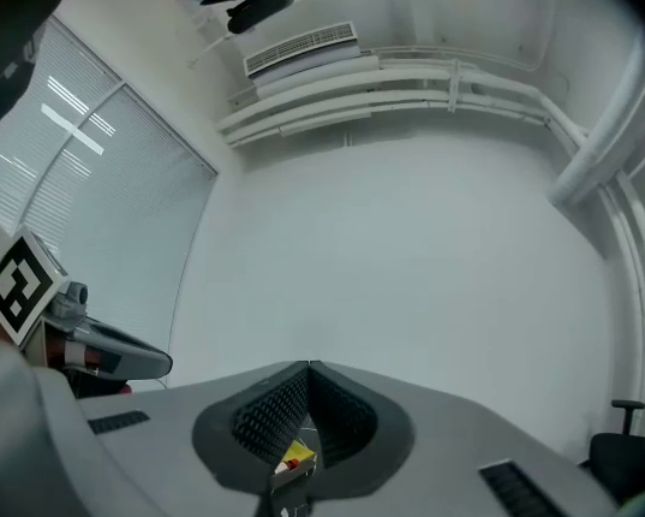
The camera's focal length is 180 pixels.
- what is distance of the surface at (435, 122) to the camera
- It's about 1.40 m away.
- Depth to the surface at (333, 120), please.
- The camera is 1.45 m from the surface at (333, 120).
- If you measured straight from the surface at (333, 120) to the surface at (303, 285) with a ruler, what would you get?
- It's about 1.47 m.
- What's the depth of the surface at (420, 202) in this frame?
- Estimated at 1.13 m.
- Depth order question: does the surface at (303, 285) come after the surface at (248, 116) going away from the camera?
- no
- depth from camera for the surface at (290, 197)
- Somewhere near 1.49 m.
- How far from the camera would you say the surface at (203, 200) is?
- Close to 1.37 m.
